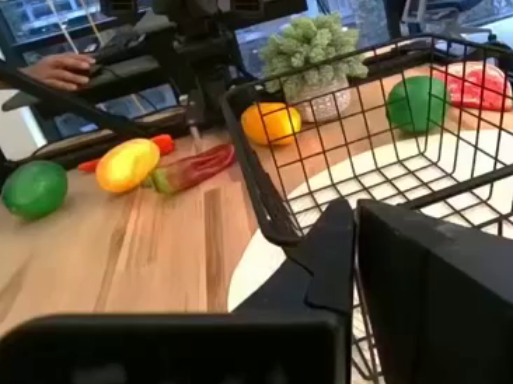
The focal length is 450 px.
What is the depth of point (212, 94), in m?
0.724
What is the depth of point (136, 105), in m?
1.112
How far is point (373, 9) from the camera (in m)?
3.849
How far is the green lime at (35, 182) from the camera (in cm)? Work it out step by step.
Physical size ≈ 7.4 cm
Opposite edges: (35, 161), (35, 219)
Size in pixels = 219 - 161 = 58 px
Distance from the camera = focal length × physical size / size in pixels = 450 × 7.4 / 58 = 57.4 cm
